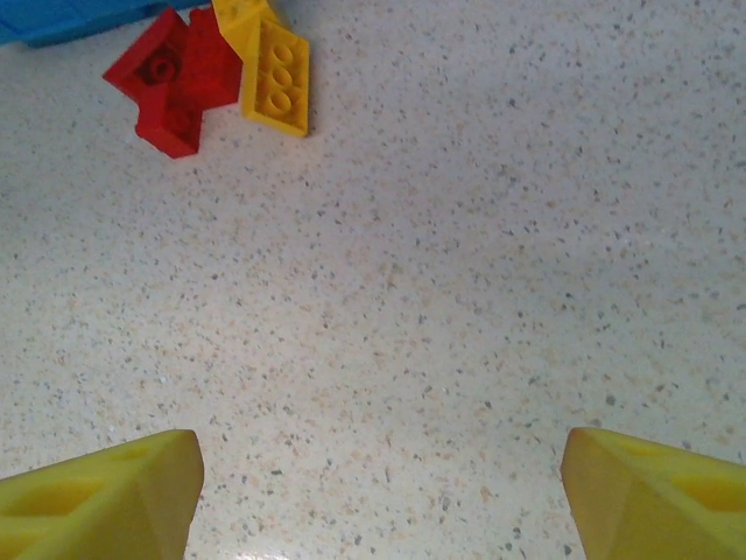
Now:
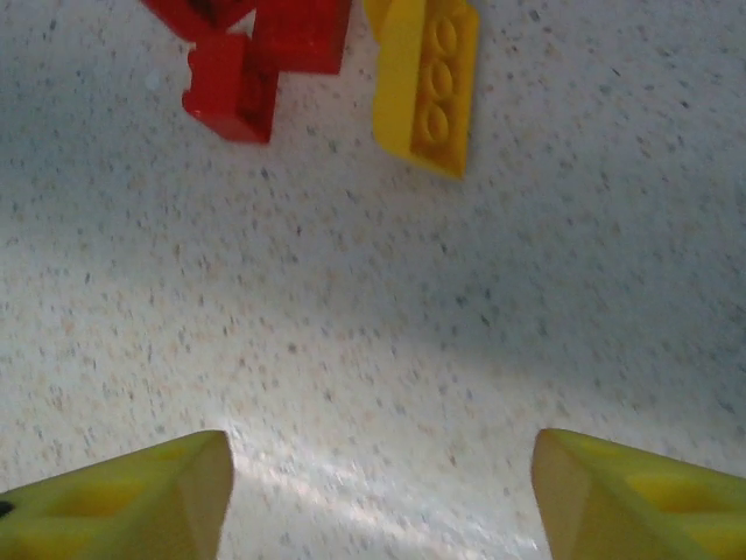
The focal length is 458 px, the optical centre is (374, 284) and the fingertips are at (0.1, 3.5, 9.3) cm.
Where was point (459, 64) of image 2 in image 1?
[297, 69]
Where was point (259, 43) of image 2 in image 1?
[181, 91]
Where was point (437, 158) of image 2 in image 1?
[283, 119]
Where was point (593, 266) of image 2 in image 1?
[403, 167]
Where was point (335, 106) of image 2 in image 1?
[236, 120]
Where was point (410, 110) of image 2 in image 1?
[254, 90]
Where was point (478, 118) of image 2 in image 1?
[320, 101]
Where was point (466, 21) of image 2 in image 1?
[299, 46]
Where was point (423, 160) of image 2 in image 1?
[271, 120]
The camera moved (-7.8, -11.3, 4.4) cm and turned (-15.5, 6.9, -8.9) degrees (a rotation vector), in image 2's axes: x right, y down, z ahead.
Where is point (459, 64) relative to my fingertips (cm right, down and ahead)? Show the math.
Same point in image 1: (297, 69)
Lens distortion: small
Without the rotation = (297, 69) rotated by (15.5, -6.9, 8.9) degrees = (271, -135)
Disparity in y = -135 − 64 = -199 px
Pixels from centre = -135 − 284 = -419 px
Depth = (focal length × move down − pixels from centre × move ahead) / disparity = (458 × (-11.3) − (-419) × 4.4) / (-199) = (-5175.4 − (-1843.6)) / (-199) = -3331.8 / (-199) = 16.7 cm
Right of the camera = (x − centre x) × depth / focal length = (459 − 374) × 16.7 / 458 = 3.1 cm
Down from the camera = (y − centre y) × depth / focal length = (64 − 284) × 16.7 / 458 = -8.0 cm
Offset = (right, down, depth) − fingertips = (3.1, -8.0, 16.7) − (0.1, 3.5, 9.3) = (3.0, -11.5, 7.4) cm
Between the fingers? no
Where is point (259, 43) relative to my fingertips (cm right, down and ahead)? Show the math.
Same point in image 1: (181, 91)
Lens distortion: small
Without the rotation = (181, 91) rotated by (15.5, -6.9, 8.9) degrees = (119, -141)
Disparity in y = -141 − 43 = -184 px
Pixels from centre = -141 − 284 = -425 px
Depth = (focal length × move down − pixels from centre × move ahead) / disparity = (458 × (-11.3) − (-425) × 4.4) / (-184) = (-5175.4 − (-1870)) / (-184) = -3305.4 / (-184) = 18.0 cm
Right of the camera ≈ -4.6 cm
Down from the camera ≈ -9.6 cm
Offset = (right, down, depth) − fingertips = (-4.6, -9.6, 18.0) − (0.1, 3.5, 9.3) = (-4.7, -13.1, 8.7) cm
Between the fingers? no
